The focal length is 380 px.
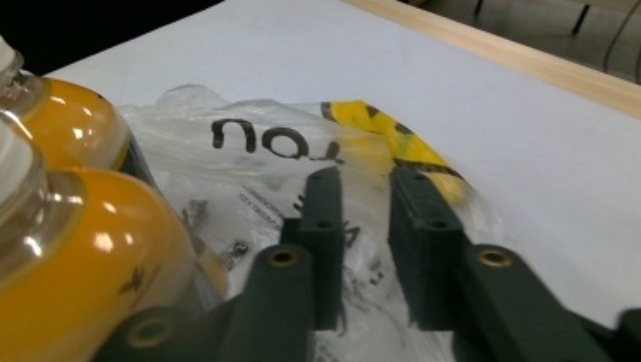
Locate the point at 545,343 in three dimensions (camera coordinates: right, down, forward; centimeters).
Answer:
(3.0, 2.2, 5.0)

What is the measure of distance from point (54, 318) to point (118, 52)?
0.448 m

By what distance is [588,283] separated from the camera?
187mm

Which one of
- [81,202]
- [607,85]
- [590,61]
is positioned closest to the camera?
[81,202]

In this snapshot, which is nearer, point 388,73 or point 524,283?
point 524,283

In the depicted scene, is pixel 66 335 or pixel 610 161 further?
pixel 610 161

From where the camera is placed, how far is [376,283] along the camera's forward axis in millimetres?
204

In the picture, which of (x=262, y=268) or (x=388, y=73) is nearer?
(x=262, y=268)

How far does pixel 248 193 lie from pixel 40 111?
124 mm

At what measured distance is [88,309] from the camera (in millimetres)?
80

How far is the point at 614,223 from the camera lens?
20.6 cm

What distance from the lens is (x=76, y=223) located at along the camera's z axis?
0.084 m

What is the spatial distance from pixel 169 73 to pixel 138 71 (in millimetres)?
41

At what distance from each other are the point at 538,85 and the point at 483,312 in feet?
0.954

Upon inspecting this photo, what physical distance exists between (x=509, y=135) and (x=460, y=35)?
170 mm

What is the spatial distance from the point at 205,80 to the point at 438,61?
22.3cm

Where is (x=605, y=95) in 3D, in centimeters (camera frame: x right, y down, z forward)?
(22.8, -6.8, 29.0)

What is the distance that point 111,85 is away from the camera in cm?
39.6

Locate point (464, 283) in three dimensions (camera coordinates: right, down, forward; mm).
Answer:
(27, 19, 69)

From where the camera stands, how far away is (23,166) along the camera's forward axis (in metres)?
0.078

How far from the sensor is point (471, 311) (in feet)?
0.219

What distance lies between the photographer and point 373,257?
0.698 ft

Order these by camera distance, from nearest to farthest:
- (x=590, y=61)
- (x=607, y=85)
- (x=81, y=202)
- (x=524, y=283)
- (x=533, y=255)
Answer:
(x=524, y=283), (x=81, y=202), (x=533, y=255), (x=607, y=85), (x=590, y=61)
